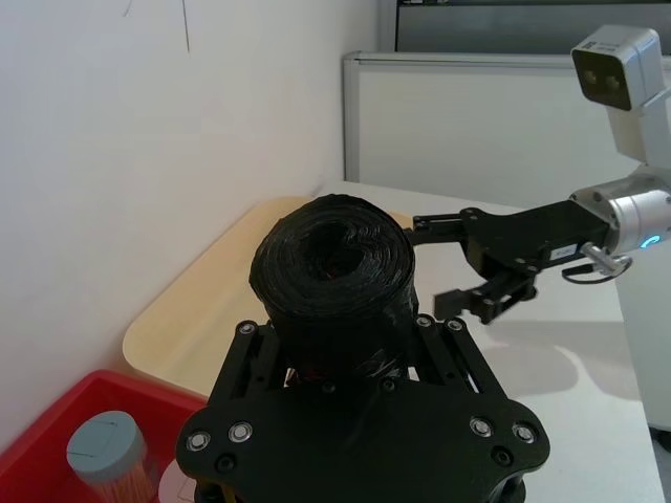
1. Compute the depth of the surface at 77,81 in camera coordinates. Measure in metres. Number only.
0.330
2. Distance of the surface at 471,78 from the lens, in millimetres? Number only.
796
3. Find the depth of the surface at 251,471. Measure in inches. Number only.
3.8
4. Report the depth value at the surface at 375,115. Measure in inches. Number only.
34.9
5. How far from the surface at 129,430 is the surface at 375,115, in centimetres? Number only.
75.5
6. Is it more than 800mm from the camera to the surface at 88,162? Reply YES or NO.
NO.
